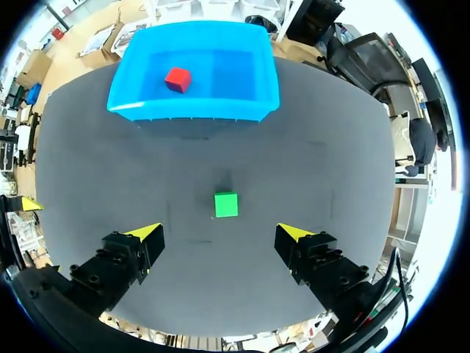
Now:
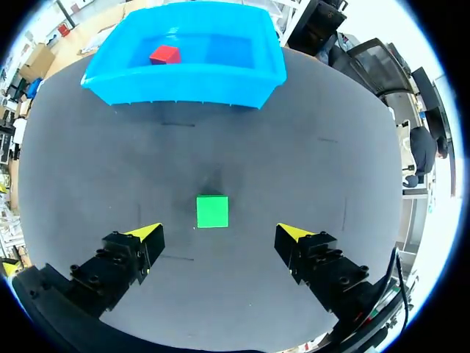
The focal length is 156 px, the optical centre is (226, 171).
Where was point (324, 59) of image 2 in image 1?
[323, 49]
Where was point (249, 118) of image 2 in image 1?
[252, 129]
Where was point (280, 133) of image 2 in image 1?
[276, 141]
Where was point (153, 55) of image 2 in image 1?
[168, 78]
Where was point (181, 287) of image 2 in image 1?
[201, 267]
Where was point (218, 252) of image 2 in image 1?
[230, 236]
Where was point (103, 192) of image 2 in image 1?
[134, 195]
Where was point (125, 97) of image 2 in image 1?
[146, 115]
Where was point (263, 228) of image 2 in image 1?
[264, 216]
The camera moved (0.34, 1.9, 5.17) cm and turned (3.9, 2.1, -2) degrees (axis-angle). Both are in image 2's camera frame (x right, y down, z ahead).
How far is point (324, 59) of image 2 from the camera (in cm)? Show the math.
In image 1: (323, 49)
Lens distortion: too large to triangulate
Estimated depth ~ 97.7 cm
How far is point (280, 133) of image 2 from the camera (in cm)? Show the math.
In image 1: (276, 141)
Lens distortion: small
Without the rotation = (276, 141) rotated by (-3.9, -2.1, 2) degrees = (270, 154)
Shift in y = 154 - 133 = 21 px
Pixels from centre = 154 - 171 = -17 px
Depth = (focal length * move down - pixels from centre * move ahead) / shift = (156 * 1.9 - (-17) * 5.17) / 21 = (296.4 - (-87.89)) / 21 = 384.29 / 21 = 18.3 cm
